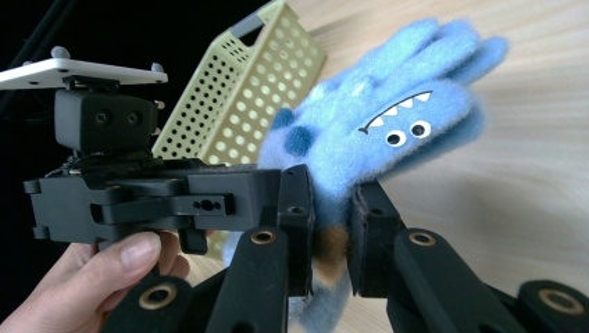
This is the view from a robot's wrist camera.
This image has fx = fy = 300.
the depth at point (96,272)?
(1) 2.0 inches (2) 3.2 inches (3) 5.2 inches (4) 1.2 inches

3

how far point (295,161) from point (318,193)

0.8 inches

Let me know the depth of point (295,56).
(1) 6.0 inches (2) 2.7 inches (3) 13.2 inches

3

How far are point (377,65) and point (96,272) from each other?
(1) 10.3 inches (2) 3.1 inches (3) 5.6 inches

3

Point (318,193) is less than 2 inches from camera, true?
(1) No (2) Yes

1

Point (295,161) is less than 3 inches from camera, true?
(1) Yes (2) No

2

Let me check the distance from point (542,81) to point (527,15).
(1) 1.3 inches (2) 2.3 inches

2

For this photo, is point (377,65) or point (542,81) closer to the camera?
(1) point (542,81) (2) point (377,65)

2

